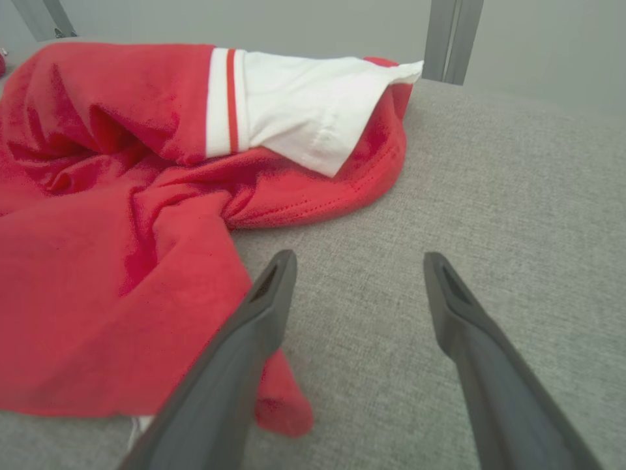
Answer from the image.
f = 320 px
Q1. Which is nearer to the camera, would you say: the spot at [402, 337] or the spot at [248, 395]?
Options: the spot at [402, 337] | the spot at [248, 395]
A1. the spot at [248, 395]

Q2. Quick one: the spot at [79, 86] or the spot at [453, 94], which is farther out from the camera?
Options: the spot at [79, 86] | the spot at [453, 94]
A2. the spot at [453, 94]

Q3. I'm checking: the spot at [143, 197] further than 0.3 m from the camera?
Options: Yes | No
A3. No

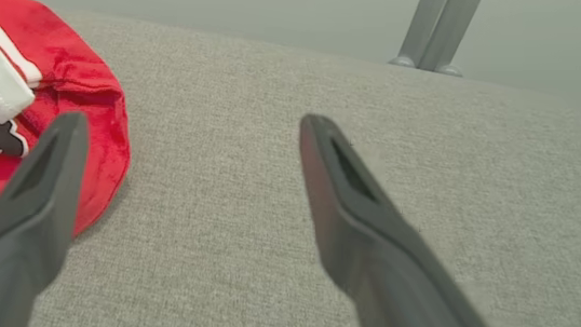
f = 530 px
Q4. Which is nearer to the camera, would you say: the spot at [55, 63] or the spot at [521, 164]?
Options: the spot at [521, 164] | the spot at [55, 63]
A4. the spot at [55, 63]

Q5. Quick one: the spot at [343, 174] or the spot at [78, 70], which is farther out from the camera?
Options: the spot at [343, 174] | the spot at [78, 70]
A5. the spot at [78, 70]

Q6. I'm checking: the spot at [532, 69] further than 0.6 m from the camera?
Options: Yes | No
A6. Yes

